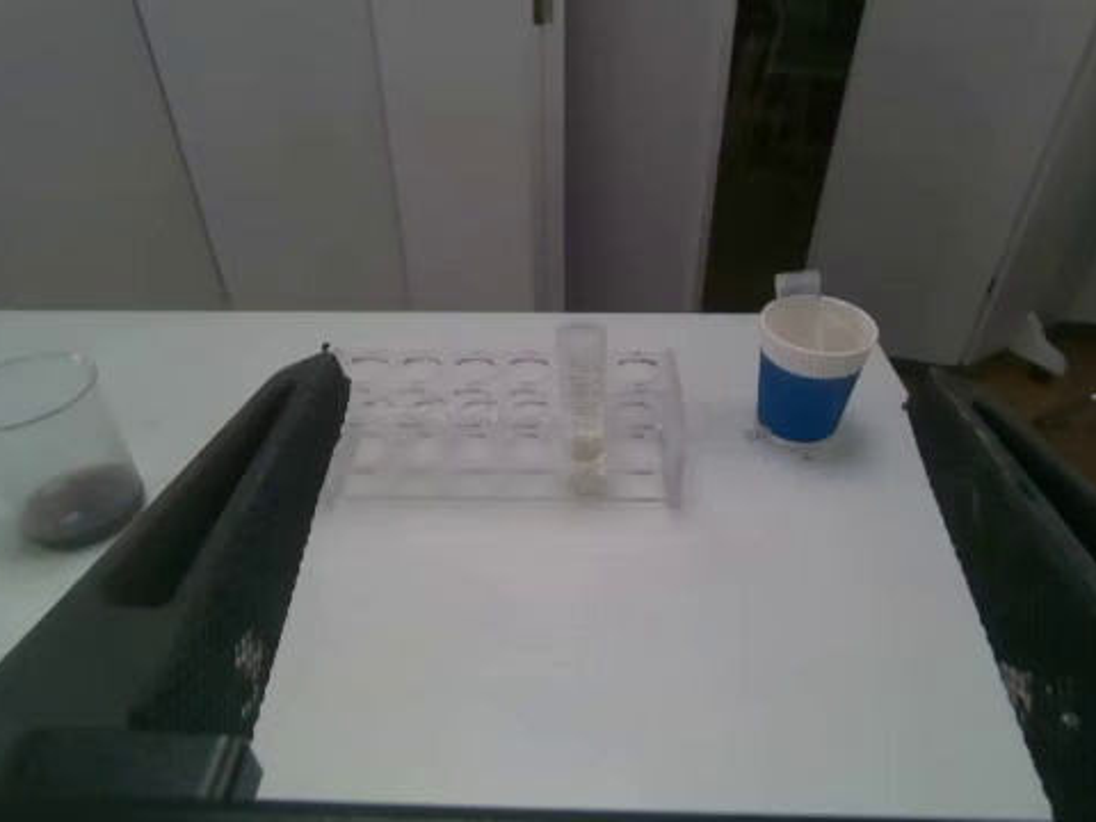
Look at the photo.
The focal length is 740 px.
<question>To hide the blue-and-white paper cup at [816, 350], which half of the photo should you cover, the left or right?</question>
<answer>right</answer>
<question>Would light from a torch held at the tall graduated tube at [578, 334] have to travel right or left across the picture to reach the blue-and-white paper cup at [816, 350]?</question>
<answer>right</answer>
